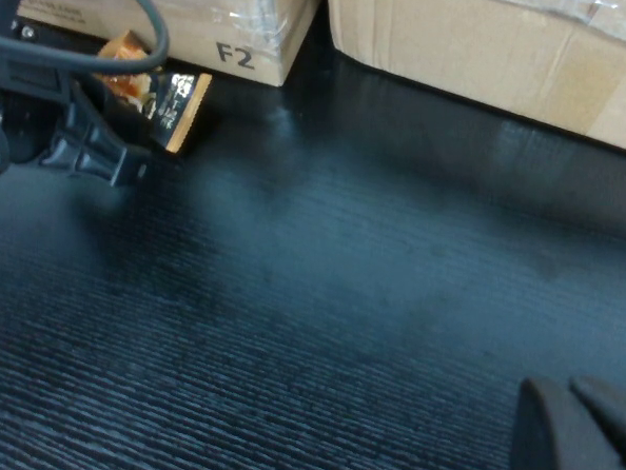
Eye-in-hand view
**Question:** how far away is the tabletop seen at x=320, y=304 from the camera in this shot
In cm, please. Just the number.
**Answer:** 38.5

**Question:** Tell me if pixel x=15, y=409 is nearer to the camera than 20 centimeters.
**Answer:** no

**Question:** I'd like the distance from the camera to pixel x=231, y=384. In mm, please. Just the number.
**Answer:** 368

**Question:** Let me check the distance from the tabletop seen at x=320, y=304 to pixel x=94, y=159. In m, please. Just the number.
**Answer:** 0.155

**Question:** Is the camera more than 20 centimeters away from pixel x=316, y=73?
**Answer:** yes

